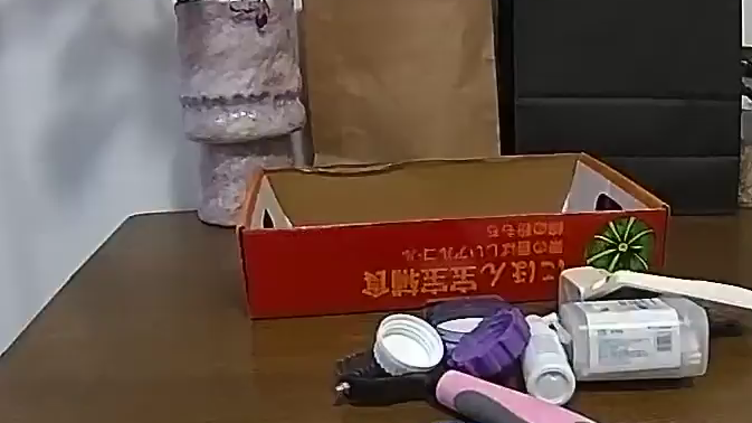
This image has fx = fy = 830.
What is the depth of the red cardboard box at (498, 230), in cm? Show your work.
Real size ≈ 32.4 cm
Edges: (239, 246), (668, 220)
Size in the image = √((668 − 239)² + (246 − 220)²) = 430 px
Distance from the camera = focal length × real size ÷ size in the image = 830 × 32.4 ÷ 430 = 62.5 cm
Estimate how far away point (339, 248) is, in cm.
60.0
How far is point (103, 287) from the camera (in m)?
0.699
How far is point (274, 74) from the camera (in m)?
0.814
